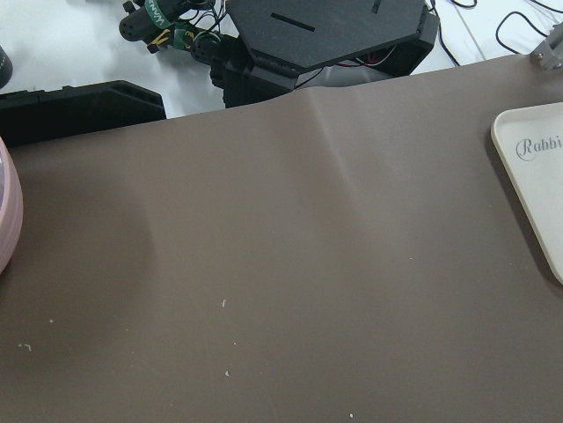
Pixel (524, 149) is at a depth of 47.9cm.
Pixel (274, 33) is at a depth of 46.7cm.
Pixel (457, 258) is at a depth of 42.2cm.
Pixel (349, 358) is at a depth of 37.2cm.
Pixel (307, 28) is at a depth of 48.0cm.
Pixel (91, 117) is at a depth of 40.7cm.
